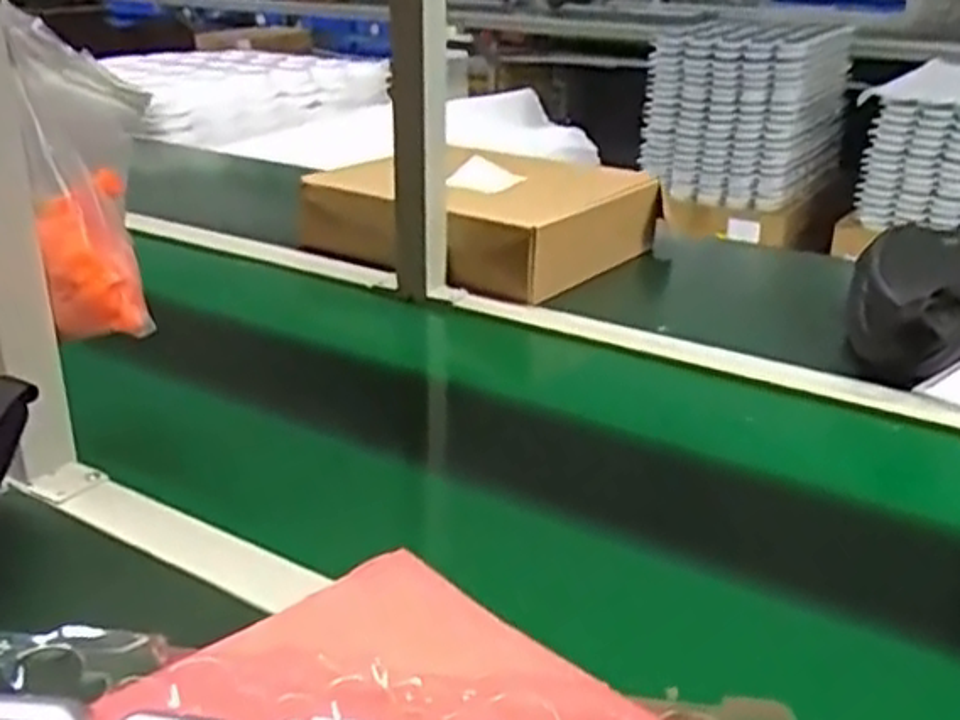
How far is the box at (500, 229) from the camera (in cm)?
112.0
